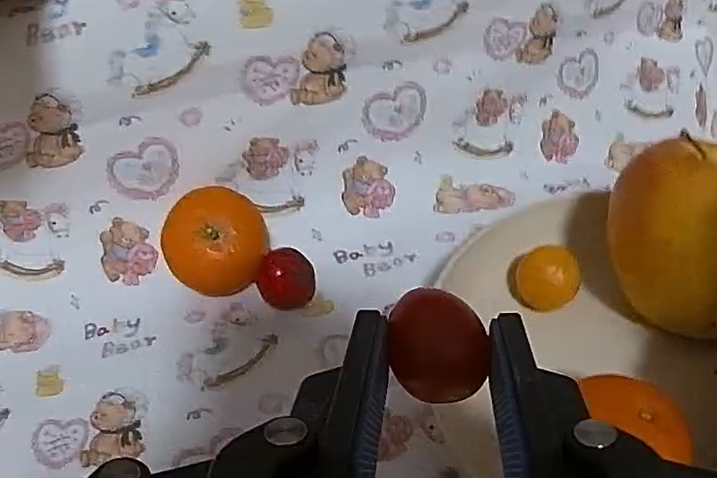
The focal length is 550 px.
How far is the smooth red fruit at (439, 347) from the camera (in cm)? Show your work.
Physical size ≈ 2.6 cm
Edges: (439, 289), (439, 404)
Size in pixels = 404 - 289 = 115 px
Depth = focal length × physical size / size in pixels = 550 × 2.6 / 115 = 12.4 cm
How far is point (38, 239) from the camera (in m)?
0.219
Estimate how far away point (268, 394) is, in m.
0.200
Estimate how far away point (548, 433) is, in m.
0.079
